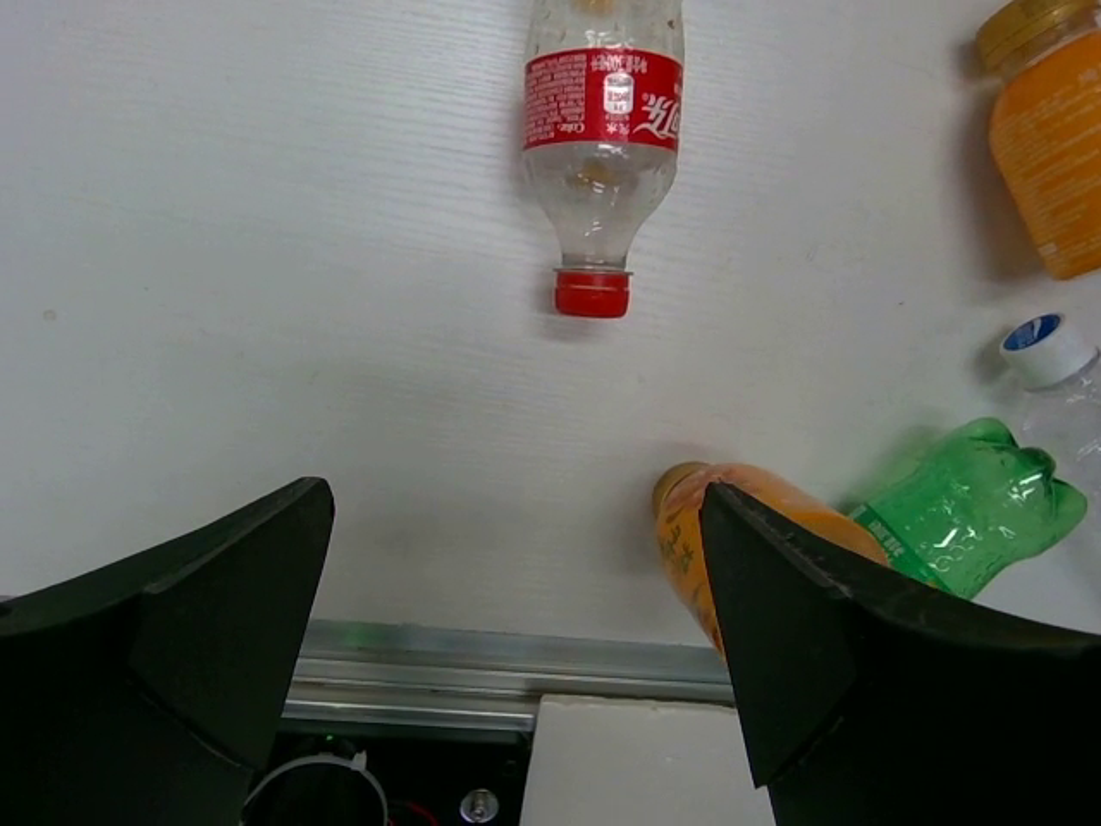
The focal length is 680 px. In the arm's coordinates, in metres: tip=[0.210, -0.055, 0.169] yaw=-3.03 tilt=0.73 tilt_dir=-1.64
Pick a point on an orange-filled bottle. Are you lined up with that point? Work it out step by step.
Orange-filled bottle: pixel (1041, 43)
Going straight down, the gripper lands at: (473, 397)
Offset right in the image: about 0.231 m
Offset up in the image: about 0.147 m
Image right, in the arm's axes = (cos(yaw), sin(yaw)) = (cos(-3.03), sin(-3.03)) = (-0.994, -0.111)
Image up, in the arm's axes = (-sin(yaw), cos(yaw)) = (0.111, -0.994)
Move = offset right * image right + offset up * image up = 0.231 * (-0.994, -0.111) + 0.147 * (0.111, -0.994) = (-0.213, -0.172) m
Target = tip + move = (0.210, -0.055) + (-0.213, -0.172) = (-0.003, -0.227) m
Distance to move = sqrt((-0.213)^2 + (-0.172)^2) = 0.274 m
Lined up (within 0.02 m)? 0.274 >= 0.02, so no
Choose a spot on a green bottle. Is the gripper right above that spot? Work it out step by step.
Green bottle: pixel (984, 506)
Going straight down, the gripper lands at: (473, 397)
Offset right in the image: about 0.213 m
Offset up in the image: about -0.042 m
Image right, in the arm's axes = (cos(yaw), sin(yaw)) = (cos(-3.03), sin(-3.03)) = (-0.994, -0.111)
Image up, in the arm's axes = (-sin(yaw), cos(yaw)) = (0.111, -0.994)
Move = offset right * image right + offset up * image up = 0.213 * (-0.994, -0.111) + (-0.042) * (0.111, -0.994) = (-0.216, 0.018) m
Target = tip + move = (0.210, -0.055) + (-0.216, 0.018) = (-0.006, -0.037) m
Distance to move = sqrt((-0.216)^2 + 0.018^2) = 0.217 m
Lined up (within 0.02 m)? 0.217 >= 0.02, so no
